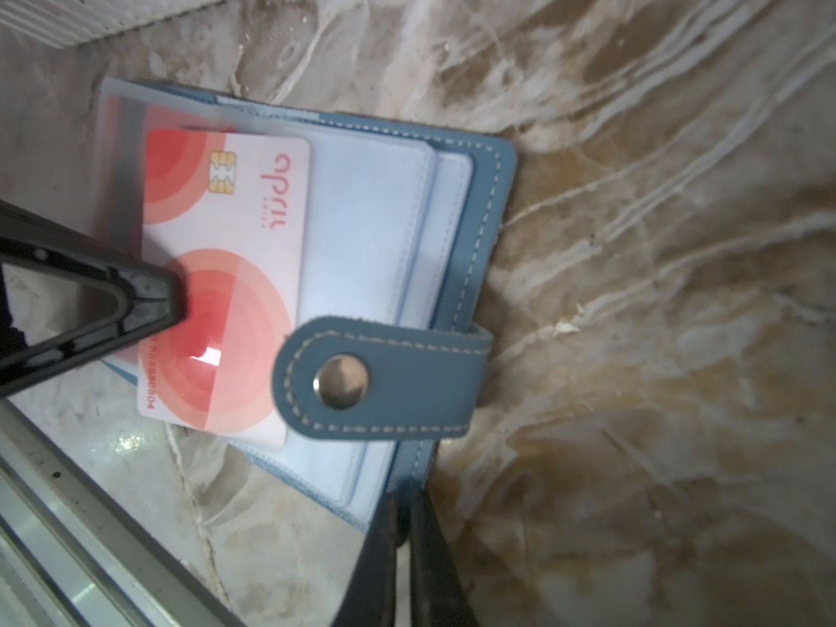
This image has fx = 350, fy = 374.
Q1. Please check if the fingers are aligned to the credit card @ (230,282) within 40 mm. Answer yes or no.
A1. No.

Q2. How far does the TCP still need to travel forward to reach the level of the credit card @ (230,282)?
A2. 38 mm.

